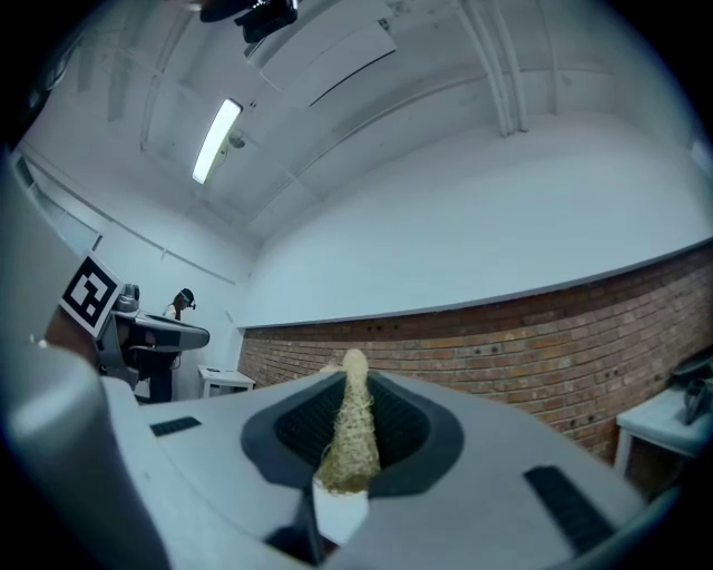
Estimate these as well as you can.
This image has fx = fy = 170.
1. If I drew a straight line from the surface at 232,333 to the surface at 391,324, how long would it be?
2.48 metres
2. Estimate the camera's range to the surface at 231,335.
2.19 metres
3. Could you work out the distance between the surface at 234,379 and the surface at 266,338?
0.61 metres
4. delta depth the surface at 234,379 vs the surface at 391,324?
0.51 metres
